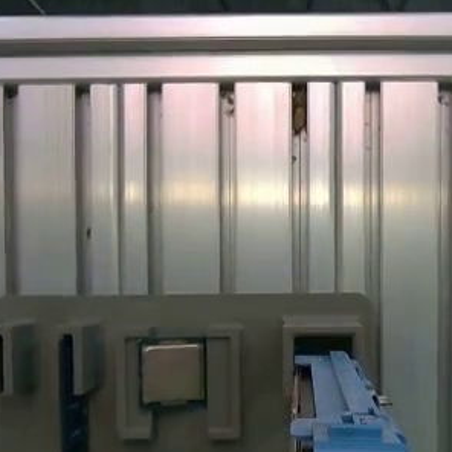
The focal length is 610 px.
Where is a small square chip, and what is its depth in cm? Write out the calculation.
Location: (171, 368)
Endpoints: (173, 341), (173, 405)
Size in the image = 405 − 341 = 64 px
Real size ≈ 3.4 cm
Depth = focal length × real size / size in the image = 610 × 3.4 / 64 = 32.4 cm
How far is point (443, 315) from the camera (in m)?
0.339
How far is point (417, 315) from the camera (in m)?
0.335
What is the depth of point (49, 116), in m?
0.334
